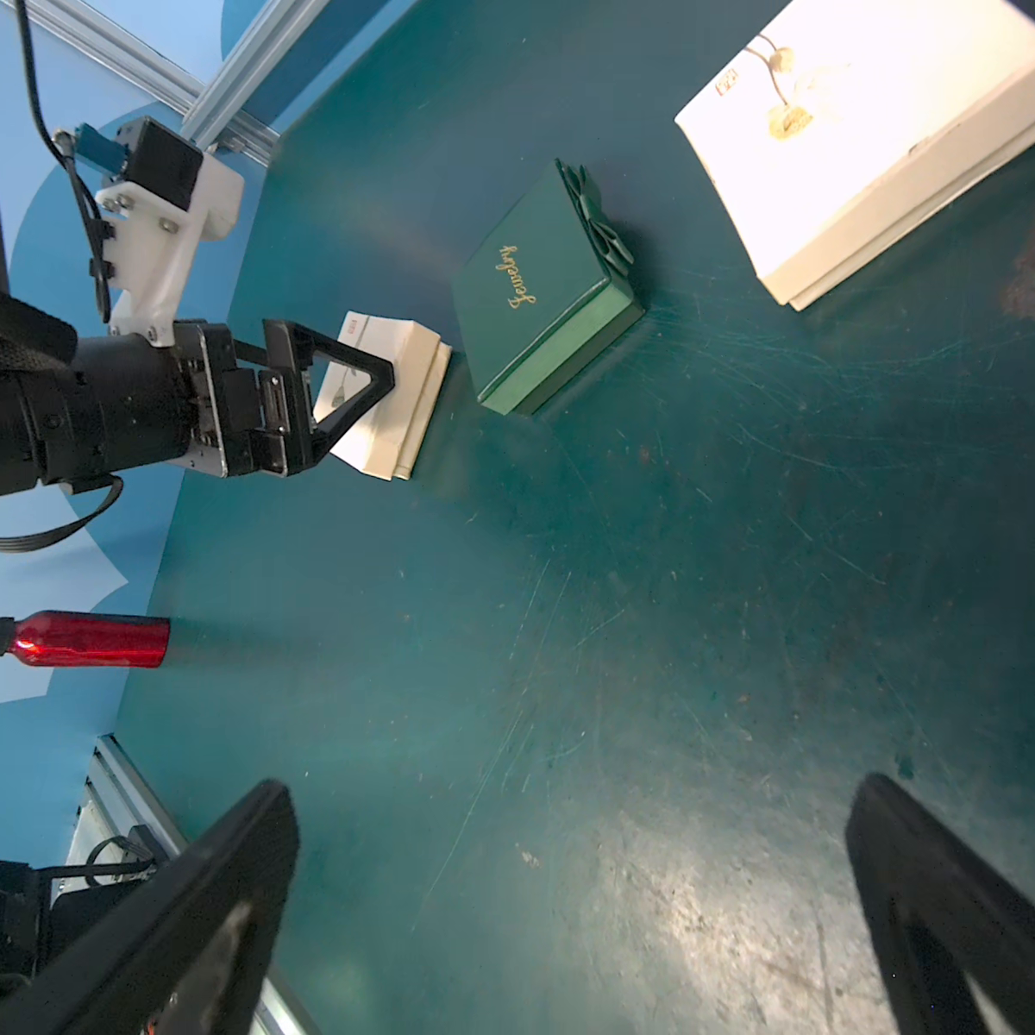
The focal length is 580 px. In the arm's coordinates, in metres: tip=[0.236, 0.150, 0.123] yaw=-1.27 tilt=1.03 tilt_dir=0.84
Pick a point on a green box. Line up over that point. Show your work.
Green box: at (543, 296)
Spot straight below the gripper: (820, 792)
Error right in the image: about -0.081 m
Error up in the image: about 0.188 m
Image right, in the arm's axes = (cos(yaw), sin(yaw)) = (cos(-1.27), sin(-1.27)) = (0.296, -0.955)
Image up, in the arm's axes = (-sin(yaw), cos(yaw)) = (0.955, 0.296)
Move = error right * image right + error up * image up = -0.081 * (0.296, -0.955) + 0.188 * (0.955, 0.296) = (0.156, 0.133) m
Target = tip + move = (0.236, 0.150) + (0.156, 0.133) = (0.392, 0.283) m
Length of the move = sqrt(0.156^2 + 0.133^2) = 0.205 m
Lined up before the move (within 0.02 m)? 0.205 >= 0.02, so no
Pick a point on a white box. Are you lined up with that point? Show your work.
White box: at (882, 102)
Spot straight below the gripper: (820, 792)
Error right in the image: about 0.058 m
Error up in the image: about 0.182 m
Image right, in the arm's axes = (cos(yaw), sin(yaw)) = (cos(-1.27), sin(-1.27)) = (0.296, -0.955)
Image up, in the arm's axes = (-sin(yaw), cos(yaw)) = (0.955, 0.296)
Move = error right * image right + error up * image up = 0.058 * (0.296, -0.955) + 0.182 * (0.955, 0.296) = (0.191, -0.002) m
Target = tip + move = (0.236, 0.150) + (0.191, -0.002) = (0.427, 0.148) m
Length of the move = sqrt(0.191^2 + (-0.002)^2) = 0.191 m
Lined up (within 0.02 m)? 0.191 >= 0.02, so no
